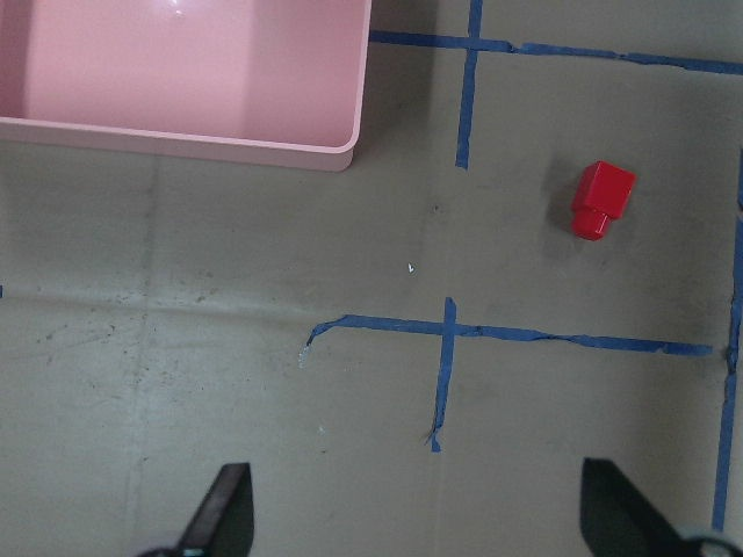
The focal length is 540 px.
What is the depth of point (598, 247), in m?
0.449
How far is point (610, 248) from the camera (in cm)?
44.9
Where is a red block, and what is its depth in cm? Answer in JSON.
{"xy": [605, 188], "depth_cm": 41.7}
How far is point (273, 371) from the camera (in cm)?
44.5
